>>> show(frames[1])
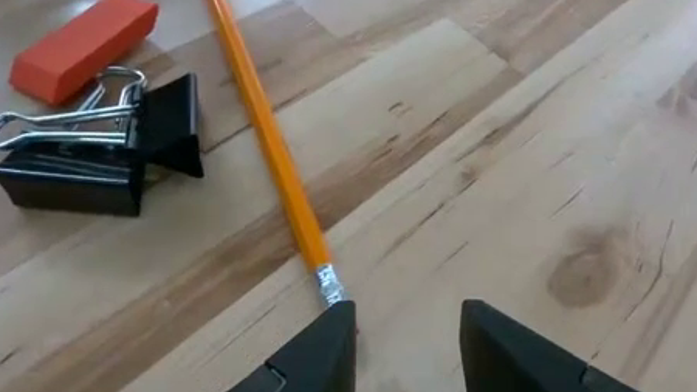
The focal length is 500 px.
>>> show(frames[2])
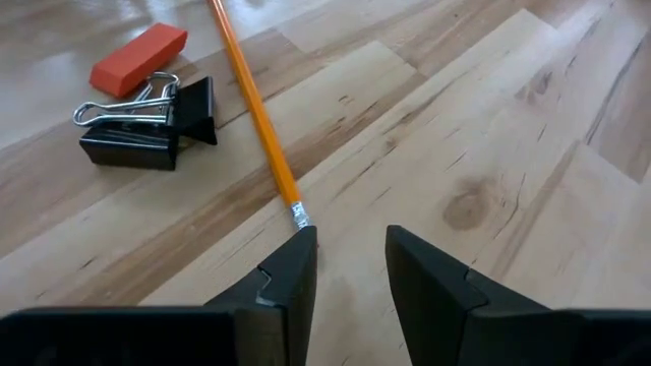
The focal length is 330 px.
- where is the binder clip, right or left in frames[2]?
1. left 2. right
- 1. left
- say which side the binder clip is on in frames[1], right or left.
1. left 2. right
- 1. left
